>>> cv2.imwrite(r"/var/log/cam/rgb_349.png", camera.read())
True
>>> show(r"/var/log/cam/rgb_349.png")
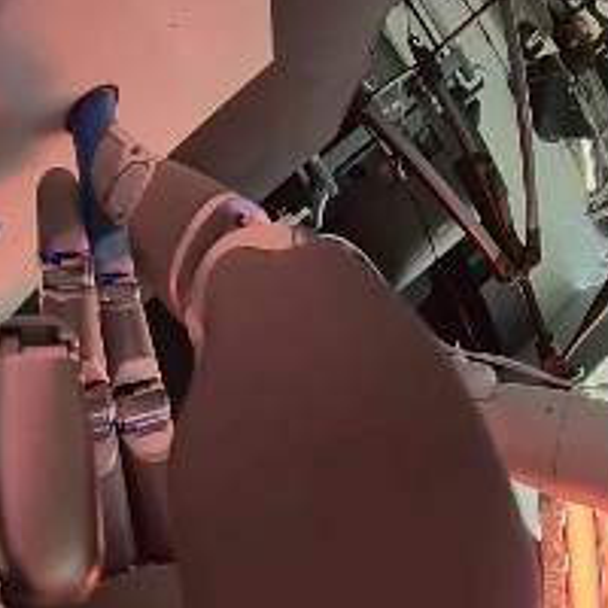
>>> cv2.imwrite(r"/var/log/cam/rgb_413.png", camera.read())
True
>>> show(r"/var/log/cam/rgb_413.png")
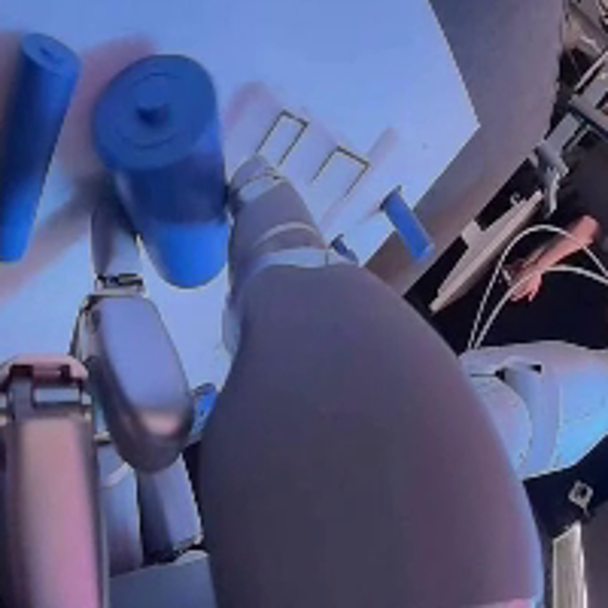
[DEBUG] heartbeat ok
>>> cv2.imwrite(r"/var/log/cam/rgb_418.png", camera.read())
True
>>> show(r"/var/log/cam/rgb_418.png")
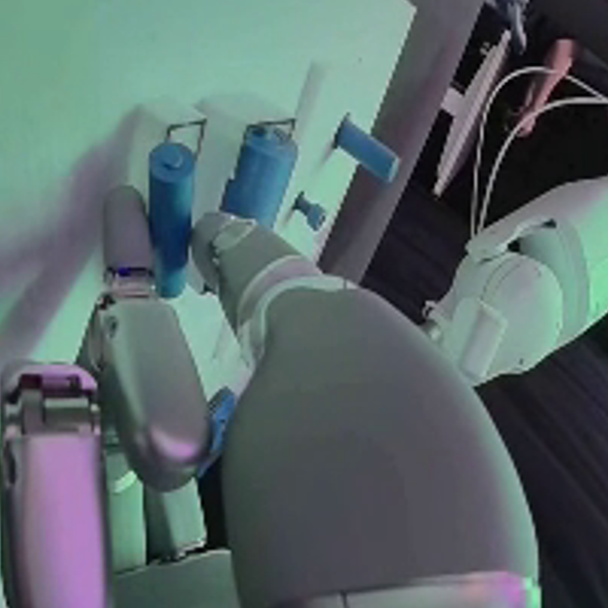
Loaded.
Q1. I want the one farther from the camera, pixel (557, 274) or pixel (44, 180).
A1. Pixel (557, 274)

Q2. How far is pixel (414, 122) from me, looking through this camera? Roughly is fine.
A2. 533 millimetres

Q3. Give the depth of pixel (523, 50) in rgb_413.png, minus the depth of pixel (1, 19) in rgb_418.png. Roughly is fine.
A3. 243 millimetres

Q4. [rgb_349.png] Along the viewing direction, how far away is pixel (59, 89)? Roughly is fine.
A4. 104 millimetres

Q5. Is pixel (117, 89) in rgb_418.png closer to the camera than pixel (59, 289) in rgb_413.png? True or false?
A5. True

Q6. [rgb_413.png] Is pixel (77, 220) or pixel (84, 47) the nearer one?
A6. Pixel (84, 47)

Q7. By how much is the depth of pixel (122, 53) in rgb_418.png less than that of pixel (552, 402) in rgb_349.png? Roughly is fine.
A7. 314 millimetres

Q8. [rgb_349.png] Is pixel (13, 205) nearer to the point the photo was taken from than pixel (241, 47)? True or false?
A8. True

